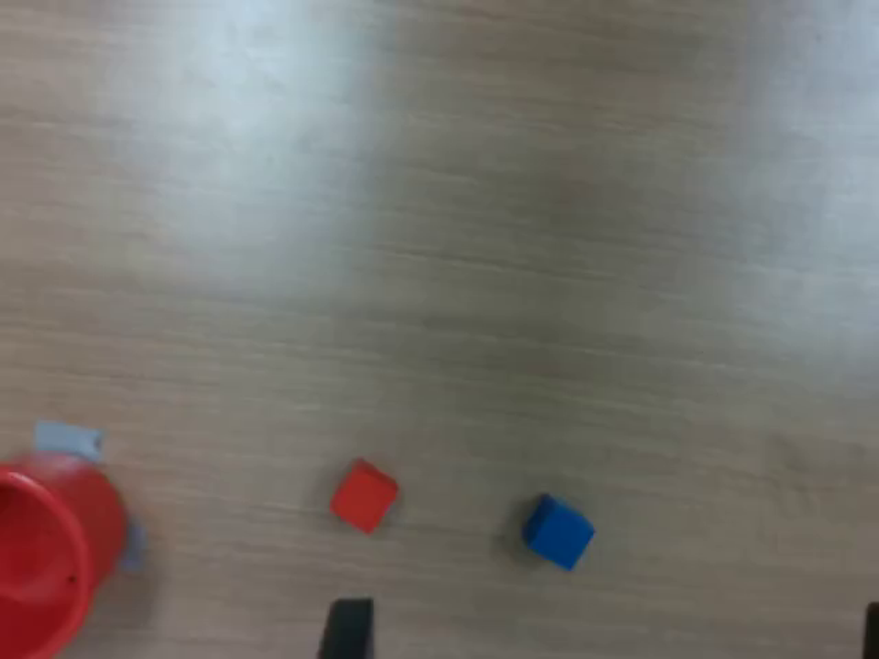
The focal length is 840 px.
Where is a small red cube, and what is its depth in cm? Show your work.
Location: (364, 497)
Edge pixels: (347, 522), (380, 473)
Apparent span = sqrt((380 - 347)^2 + (522 - 473)^2) = 59 px
Real span: about 2.9 cm
Depth = focal length * real span / apparent span = 840 * 2.9 / 59 = 41.3 cm
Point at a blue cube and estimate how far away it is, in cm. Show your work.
Location: (556, 532)
Edge pixels: (532, 517), (584, 548)
Apparent span = sqrt((584 - 532)^2 + (548 - 517)^2) = 61 px
Real span: about 3.0 cm
Depth = focal length * real span / apparent span = 840 * 3.0 / 61 = 41.3 cm
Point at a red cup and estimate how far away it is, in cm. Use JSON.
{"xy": [62, 511], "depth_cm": 36.4}
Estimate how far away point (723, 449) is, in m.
0.45
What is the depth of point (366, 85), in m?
0.43
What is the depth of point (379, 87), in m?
0.43
